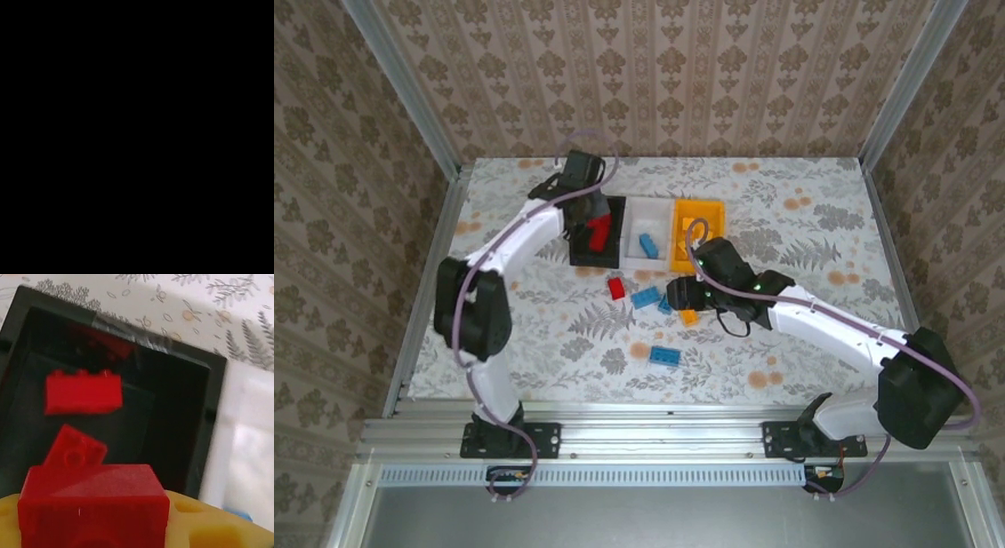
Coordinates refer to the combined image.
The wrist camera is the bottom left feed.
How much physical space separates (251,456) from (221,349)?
0.283 ft

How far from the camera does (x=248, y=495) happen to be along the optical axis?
27.8cm

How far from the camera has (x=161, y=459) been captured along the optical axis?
0.222m

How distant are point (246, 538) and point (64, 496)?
36 mm

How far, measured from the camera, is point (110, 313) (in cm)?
26.4

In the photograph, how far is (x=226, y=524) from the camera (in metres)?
0.077

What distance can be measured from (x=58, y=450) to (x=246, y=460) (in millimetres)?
147

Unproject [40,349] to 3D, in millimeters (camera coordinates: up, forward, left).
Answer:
(42, 226, 65)

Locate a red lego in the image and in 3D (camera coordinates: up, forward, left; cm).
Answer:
(93, 525), at (-2.3, 6.9, 0.9)

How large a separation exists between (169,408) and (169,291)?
0.353ft

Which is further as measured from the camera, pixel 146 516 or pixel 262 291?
pixel 262 291

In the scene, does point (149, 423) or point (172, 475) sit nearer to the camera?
point (172, 475)

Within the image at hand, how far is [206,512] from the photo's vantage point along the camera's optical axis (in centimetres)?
8.3

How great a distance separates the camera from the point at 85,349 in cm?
20.7

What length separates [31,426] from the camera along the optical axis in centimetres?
23.2

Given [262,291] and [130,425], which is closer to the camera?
[130,425]

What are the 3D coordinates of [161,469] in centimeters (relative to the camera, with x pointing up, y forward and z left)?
(-3.5, 21.7, -1.4)

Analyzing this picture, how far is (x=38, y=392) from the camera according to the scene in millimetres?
237
